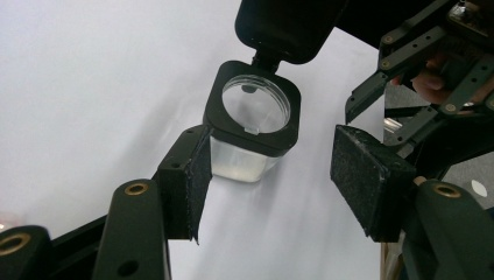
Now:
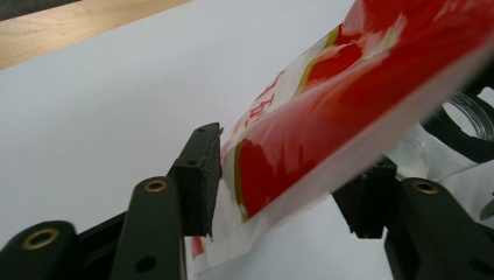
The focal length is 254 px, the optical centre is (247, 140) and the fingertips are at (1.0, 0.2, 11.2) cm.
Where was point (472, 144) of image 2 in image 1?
[261, 140]
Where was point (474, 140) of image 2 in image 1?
[261, 138]
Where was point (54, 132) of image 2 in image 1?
out of view
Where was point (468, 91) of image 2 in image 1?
[264, 70]
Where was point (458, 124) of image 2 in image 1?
[266, 110]
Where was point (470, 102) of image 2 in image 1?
[268, 83]
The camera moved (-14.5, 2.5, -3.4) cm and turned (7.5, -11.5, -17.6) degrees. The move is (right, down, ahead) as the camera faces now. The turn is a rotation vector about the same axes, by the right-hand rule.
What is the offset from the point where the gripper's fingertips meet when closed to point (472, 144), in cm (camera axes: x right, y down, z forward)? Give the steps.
Same point in image 1: (261, 140)
Lens distortion: small
Without the rotation = (261, 140) rotated by (-7.5, 11.5, 17.6) degrees = (307, 186)
Shift in x = 307 - 472 = -165 px
Pixels from centre = 307 - 247 = 60 px
Depth = (focal length * move right - pixels from centre * move ahead) / shift = (254 * (-14.5) - 60 * (-3.4)) / (-165) = (-3683 - (-204)) / (-165) = -3479 / (-165) = 21.1 cm
Right of the camera ≈ 19.0 cm
Down from the camera ≈ 0.3 cm
From the fingertips = (right, down, depth) - fingertips = (19.0, 0.3, 21.1) - (1.0, 0.2, 11.2) = (18.0, 0.1, 9.9) cm
Between the fingers? no
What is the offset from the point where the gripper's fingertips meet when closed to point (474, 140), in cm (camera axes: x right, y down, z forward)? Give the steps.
Same point in image 1: (261, 138)
Lens distortion: small
Without the rotation = (261, 138) rotated by (-7.5, 11.5, 17.6) degrees = (308, 184)
Shift in x = 308 - 474 = -166 px
Pixels from centre = 308 - 247 = 61 px
Depth = (focal length * move right - pixels from centre * move ahead) / shift = (254 * (-14.5) - 61 * (-3.4)) / (-166) = (-3683 - (-207.4)) / (-166) = -3475.6 / (-166) = 20.9 cm
Right of the camera ≈ 19.0 cm
Down from the camera ≈ 0.0 cm
From the fingertips = (right, down, depth) - fingertips = (19.0, 0.0, 20.9) - (1.0, 0.2, 11.2) = (18.0, -0.2, 9.7) cm
Between the fingers? no
